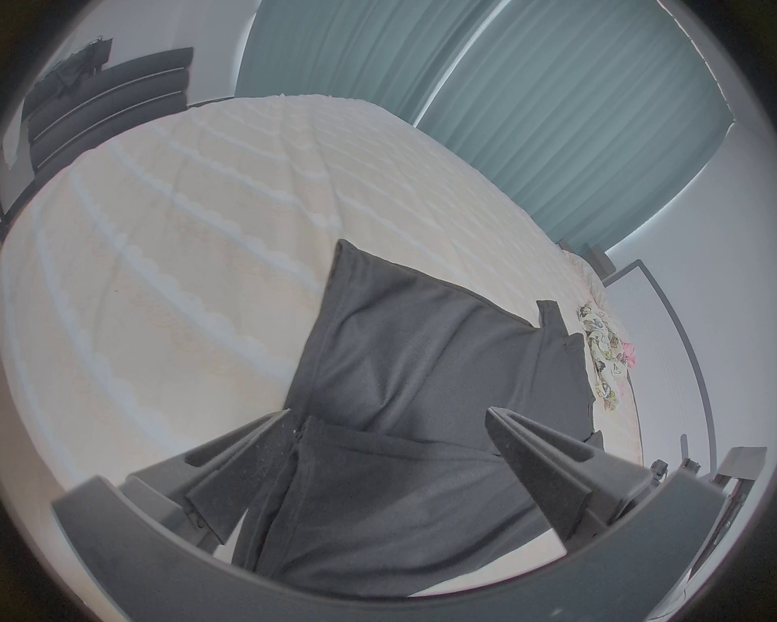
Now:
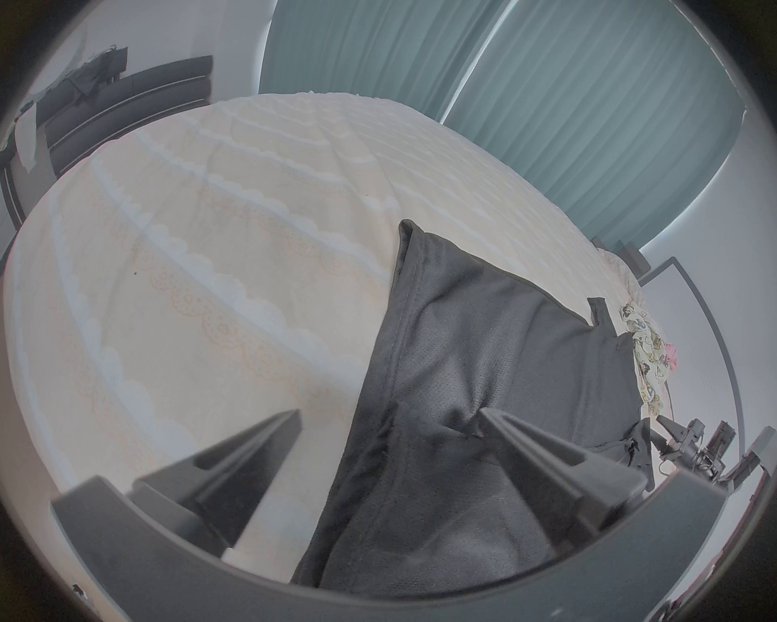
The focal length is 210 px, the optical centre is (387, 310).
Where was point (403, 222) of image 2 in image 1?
[339, 242]
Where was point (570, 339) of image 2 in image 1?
[507, 340]
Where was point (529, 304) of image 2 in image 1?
[460, 310]
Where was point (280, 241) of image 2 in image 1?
[232, 261]
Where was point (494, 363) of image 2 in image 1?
[411, 364]
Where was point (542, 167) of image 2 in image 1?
[511, 171]
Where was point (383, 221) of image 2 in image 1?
[326, 238]
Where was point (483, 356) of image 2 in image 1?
[400, 358]
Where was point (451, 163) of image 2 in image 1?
[410, 171]
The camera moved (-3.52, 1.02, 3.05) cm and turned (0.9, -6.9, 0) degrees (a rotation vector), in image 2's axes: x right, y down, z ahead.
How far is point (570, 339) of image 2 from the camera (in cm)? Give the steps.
Same point in image 1: (507, 340)
Lens distortion: too large to triangulate
Depth: about 20.8 cm
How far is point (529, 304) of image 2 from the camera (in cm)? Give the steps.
Same point in image 1: (460, 310)
Lens distortion: too large to triangulate
Depth: about 19.5 cm
